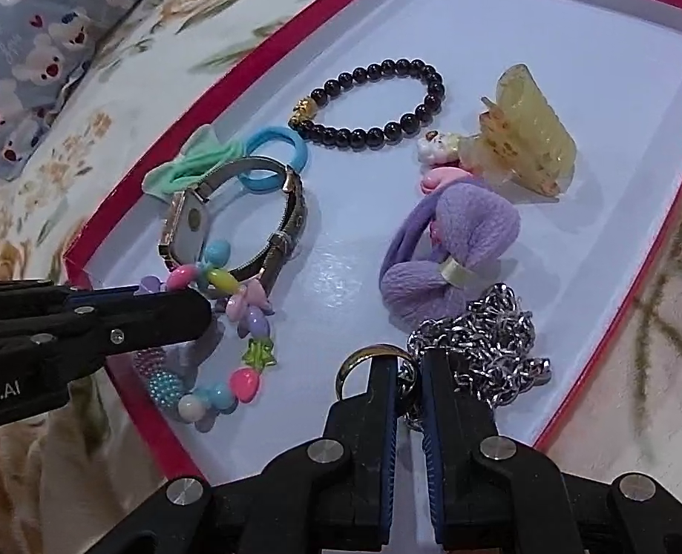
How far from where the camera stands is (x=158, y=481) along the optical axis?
0.155m

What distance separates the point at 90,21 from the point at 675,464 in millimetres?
734

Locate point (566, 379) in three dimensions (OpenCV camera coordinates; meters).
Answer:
(0.063, 0.030, 0.117)

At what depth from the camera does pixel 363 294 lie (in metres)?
0.158

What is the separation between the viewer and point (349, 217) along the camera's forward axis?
0.581ft

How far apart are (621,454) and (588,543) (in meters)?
0.050

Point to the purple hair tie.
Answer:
[432,246]

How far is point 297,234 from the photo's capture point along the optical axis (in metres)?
0.182

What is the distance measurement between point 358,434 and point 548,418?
59 mm

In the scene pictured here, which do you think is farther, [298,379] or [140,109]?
[140,109]

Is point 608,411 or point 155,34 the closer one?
point 608,411

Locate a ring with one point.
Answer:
[365, 361]

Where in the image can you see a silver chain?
[484, 335]

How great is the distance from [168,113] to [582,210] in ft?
0.883

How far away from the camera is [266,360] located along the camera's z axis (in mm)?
160

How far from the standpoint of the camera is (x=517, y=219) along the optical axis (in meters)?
0.123

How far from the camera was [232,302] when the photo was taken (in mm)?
166

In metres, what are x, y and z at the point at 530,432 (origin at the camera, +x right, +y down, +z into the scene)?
(0.051, 0.044, 0.114)

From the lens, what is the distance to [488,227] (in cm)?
12.4

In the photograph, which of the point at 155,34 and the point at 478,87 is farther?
the point at 155,34
